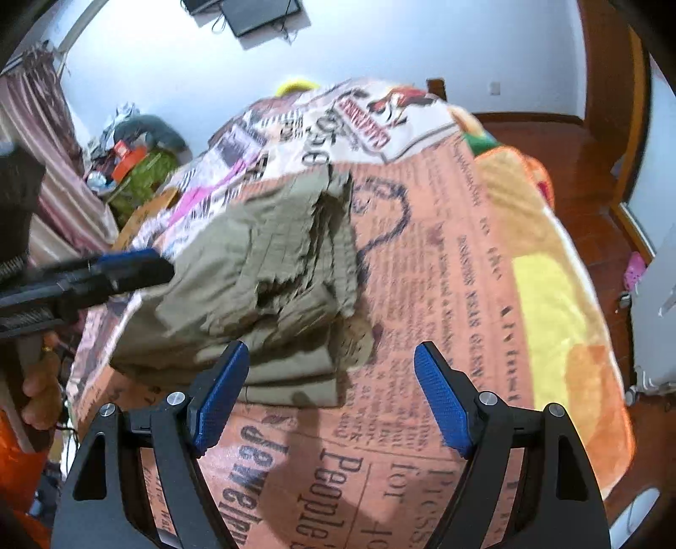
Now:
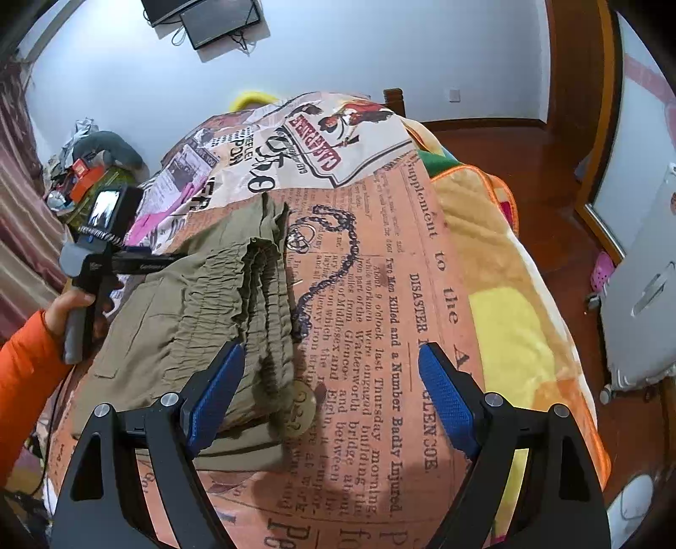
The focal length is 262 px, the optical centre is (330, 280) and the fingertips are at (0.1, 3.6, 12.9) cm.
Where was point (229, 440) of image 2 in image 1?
[289, 365]
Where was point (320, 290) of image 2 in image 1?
[378, 245]
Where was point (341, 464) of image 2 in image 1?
[396, 397]
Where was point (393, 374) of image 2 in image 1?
[443, 319]
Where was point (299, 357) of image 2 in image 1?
[360, 298]
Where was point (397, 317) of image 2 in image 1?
[447, 271]
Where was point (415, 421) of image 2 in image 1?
[463, 362]
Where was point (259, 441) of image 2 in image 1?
[318, 369]
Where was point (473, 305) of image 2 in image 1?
[514, 266]
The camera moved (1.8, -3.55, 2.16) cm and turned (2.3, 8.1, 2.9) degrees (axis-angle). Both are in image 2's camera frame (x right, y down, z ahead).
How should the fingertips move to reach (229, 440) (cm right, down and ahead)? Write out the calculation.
Same point in image 1: (289, 365)
Lens distortion: too large to triangulate
Depth by eye ≈ 13.6 cm
Right of the camera ≈ -6.5 cm
Down from the camera ≈ 10.3 cm
Offset = (right, down, depth) − fingertips = (-6.5, 10.3, 13.6) − (0.1, 3.6, 12.9) = (-6.6, 6.7, 0.7) cm
Between the fingers? no
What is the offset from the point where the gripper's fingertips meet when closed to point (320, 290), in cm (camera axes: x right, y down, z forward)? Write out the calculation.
Same point in image 1: (378, 245)
Lens distortion: small
Without the rotation = (378, 245) rotated by (-2.3, -8.1, -2.9) degrees = (339, 255)
Disparity in y = 255 − 290 = -35 px
Pixels from centre = 255 − 280 = -25 px
Depth = (focal length × move down − pixels from centre × move ahead) ÷ disparity = (262 × (-3.55) − (-25) × 2.16) ÷ (-35) = (-930.1 − (-54)) ÷ (-35) = -876.1 ÷ (-35) = 25.0 cm
Right of the camera = (x − centre x) × depth ÷ focal length = (320 − 330) × 25.0 ÷ 262 = -1.0 cm
Down from the camera = (y − centre y) × depth ÷ focal length = (290 − 280) × 25.0 ÷ 262 = 1.0 cm
Offset = (right, down, depth) − fingertips = (-1.0, 1.0, 25.0) − (0.1, 3.6, 12.9) = (-1.1, -2.6, 12.1) cm
Between the fingers? no
